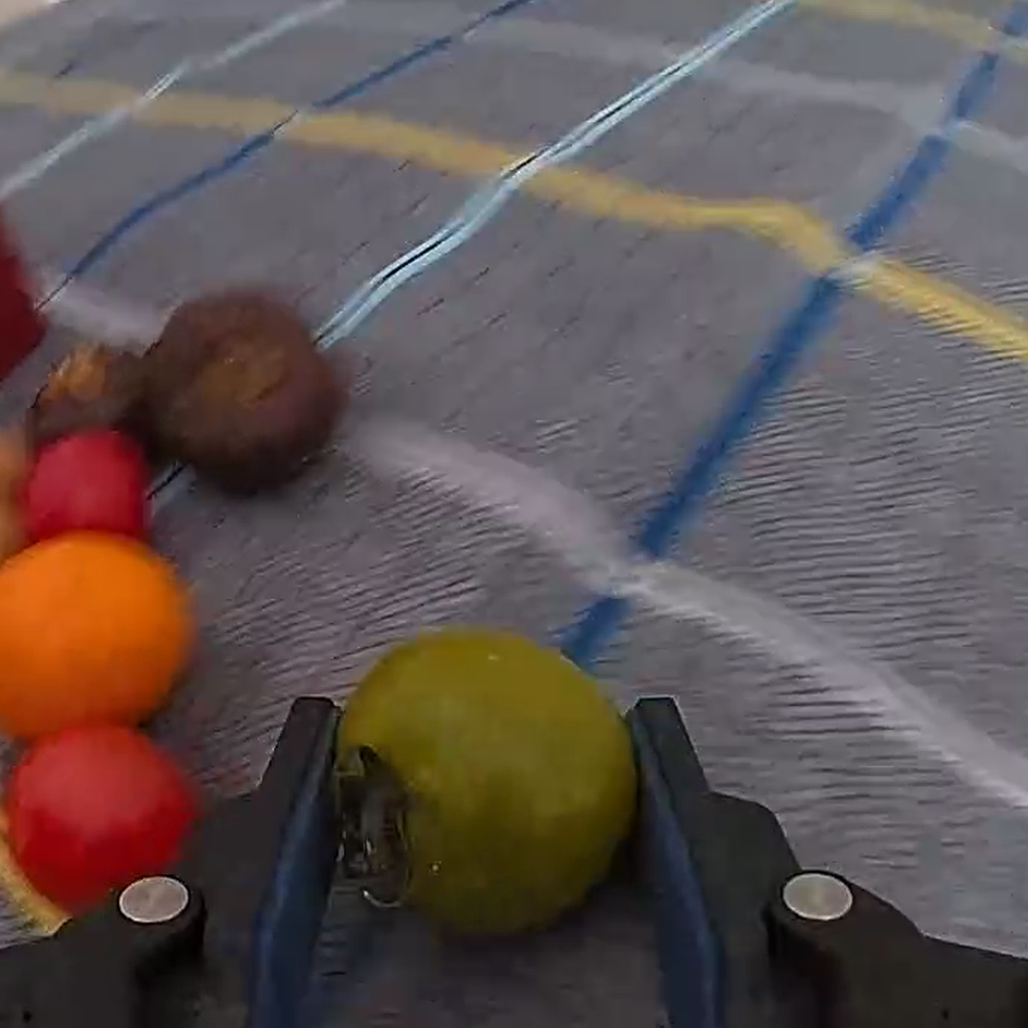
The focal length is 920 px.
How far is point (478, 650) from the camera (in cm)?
10.4
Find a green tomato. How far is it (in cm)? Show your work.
Location: (484, 759)
Edges: (360, 827), (623, 724)
Apparent size = √((623 - 360)² + (827 - 724)²) = 282 px
Real size ≈ 3.1 cm
Distance = focal length · real size / apparent size = 920 · 3.1 / 282 = 10.1 cm
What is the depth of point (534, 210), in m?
0.247
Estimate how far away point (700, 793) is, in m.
0.092
